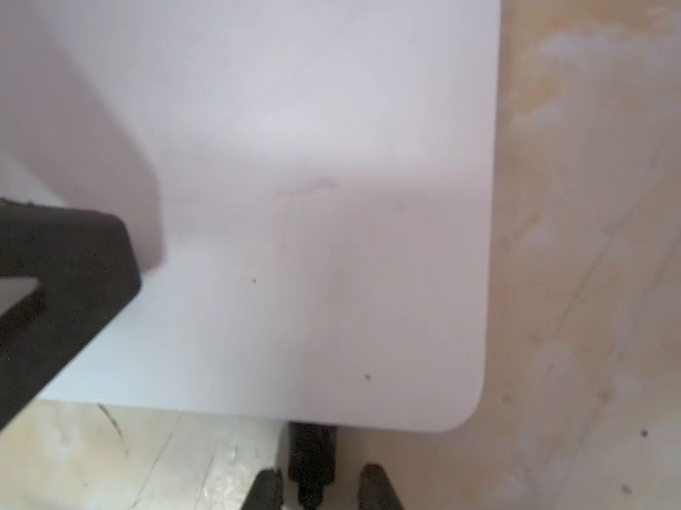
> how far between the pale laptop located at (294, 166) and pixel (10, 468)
4.4 inches
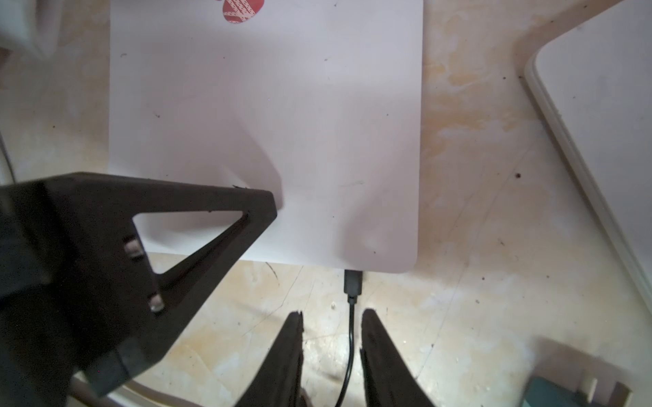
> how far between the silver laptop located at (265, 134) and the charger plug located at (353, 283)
3.9 inches
